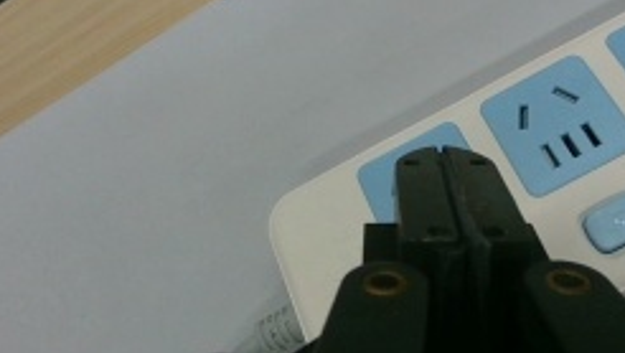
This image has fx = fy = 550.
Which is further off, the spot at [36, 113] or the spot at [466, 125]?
spot at [36, 113]
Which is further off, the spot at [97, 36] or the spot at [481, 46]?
spot at [97, 36]
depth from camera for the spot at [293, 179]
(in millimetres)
209
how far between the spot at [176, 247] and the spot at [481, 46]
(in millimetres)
137
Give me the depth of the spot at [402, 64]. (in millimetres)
204
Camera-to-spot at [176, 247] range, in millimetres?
219
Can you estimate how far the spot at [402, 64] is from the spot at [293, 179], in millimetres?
59
